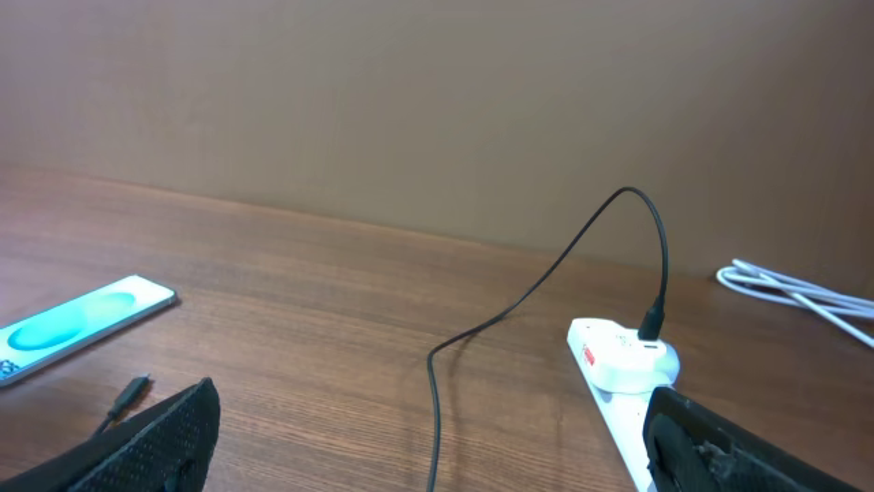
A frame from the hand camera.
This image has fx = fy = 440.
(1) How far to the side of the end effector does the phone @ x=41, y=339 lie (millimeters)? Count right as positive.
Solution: -312
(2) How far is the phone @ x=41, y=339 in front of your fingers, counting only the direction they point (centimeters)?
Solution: 21.2
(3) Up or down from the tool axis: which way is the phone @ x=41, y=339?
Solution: down
